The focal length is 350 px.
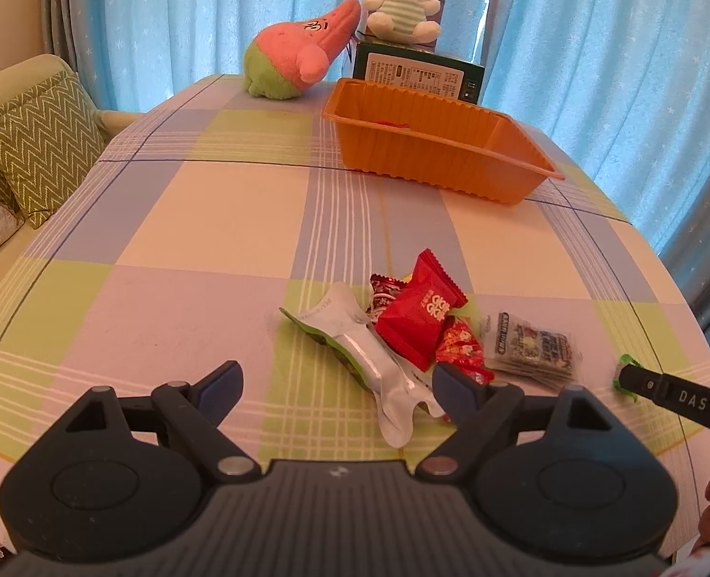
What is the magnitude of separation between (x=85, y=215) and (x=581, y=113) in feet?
3.342

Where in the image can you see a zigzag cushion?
(40, 140)

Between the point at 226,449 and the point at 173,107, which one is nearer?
the point at 226,449

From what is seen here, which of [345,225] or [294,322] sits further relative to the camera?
[345,225]

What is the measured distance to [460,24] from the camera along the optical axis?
1.872ft

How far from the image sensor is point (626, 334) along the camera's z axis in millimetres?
268

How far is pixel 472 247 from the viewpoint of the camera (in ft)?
1.030

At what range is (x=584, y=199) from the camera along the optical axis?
17.80 inches

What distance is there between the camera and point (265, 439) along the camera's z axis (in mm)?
171

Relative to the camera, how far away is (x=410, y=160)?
13.47 inches

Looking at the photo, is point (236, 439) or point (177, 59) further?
point (177, 59)

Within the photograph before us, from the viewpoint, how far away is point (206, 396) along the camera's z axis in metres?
0.102

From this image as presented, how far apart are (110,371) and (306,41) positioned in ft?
1.775

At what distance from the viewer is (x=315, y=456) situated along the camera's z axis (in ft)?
0.555

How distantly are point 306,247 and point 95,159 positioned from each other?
984 millimetres

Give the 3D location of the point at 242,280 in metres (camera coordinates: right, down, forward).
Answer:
(-0.081, -0.006, 0.244)

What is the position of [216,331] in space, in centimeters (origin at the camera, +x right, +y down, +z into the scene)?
(-8.8, 2.8, 21.1)

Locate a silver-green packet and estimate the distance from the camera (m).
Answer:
(372, 355), 0.190 m

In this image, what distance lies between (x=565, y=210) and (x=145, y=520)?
20.22 inches

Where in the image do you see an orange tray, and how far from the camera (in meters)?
[437, 140], 0.306 meters

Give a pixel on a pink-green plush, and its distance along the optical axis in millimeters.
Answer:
(297, 56), 454 millimeters

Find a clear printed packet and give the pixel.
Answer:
(530, 348)

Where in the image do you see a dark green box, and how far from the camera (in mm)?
(416,75), 446 mm
